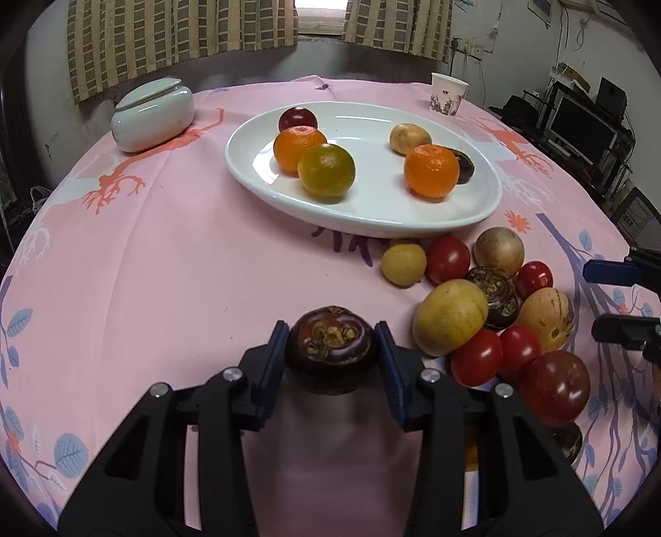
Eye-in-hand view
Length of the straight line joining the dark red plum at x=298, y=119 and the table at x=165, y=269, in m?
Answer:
Approximately 0.190 m
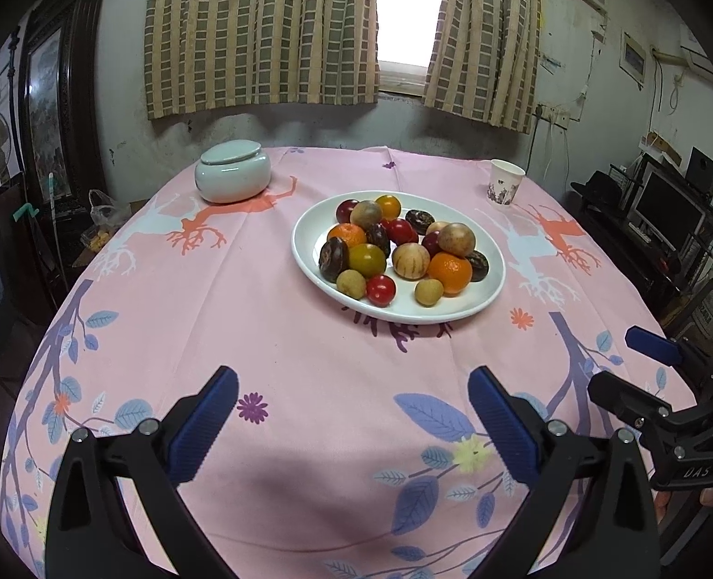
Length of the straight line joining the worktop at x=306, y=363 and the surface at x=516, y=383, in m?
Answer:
Approximately 0.197 m
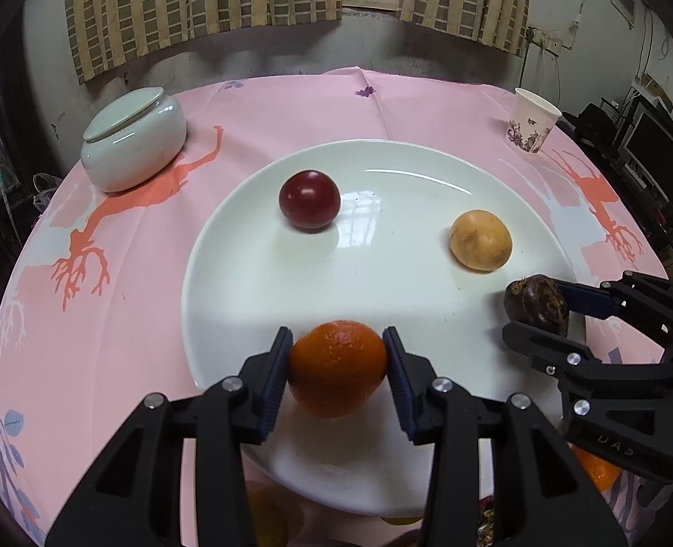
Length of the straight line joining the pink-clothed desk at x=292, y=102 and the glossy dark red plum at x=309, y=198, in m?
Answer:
Approximately 0.228 m
